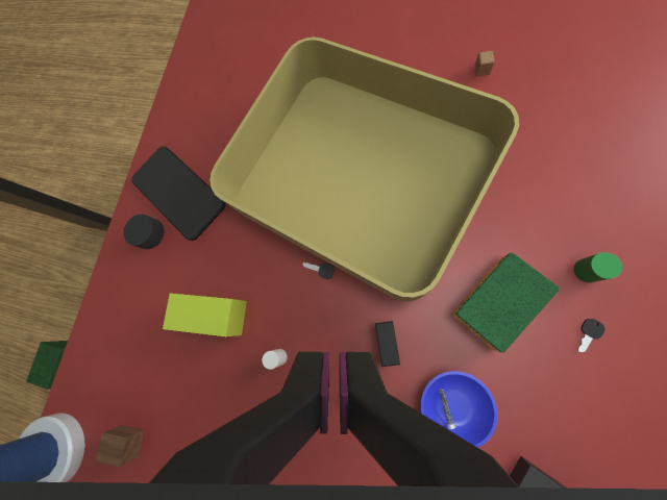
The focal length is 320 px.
fingertips to the cylinder at pixel (274, 358) under 200 mm?
(A) Yes (B) No
(B) No
fingertips to the block at pixel (204, 315) under 800 mm?
(A) No (B) Yes
(B) Yes
fingertips to the bowl at pixel (463, 405) under 220 mm?
(A) No (B) Yes
(A) No
fingertips to the point at (338, 365) under 140 mm?
(A) Yes (B) No
(B) No
fingertips to the bin at pixel (366, 163) under 180 mm?
(A) No (B) Yes
(A) No
fingertips to the key at pixel (321, 270) under 500 mm?
(A) No (B) Yes
(B) Yes
Does the block at pixel (387, 344) lie left or right of the jaws?
(A) right (B) left
(A) right
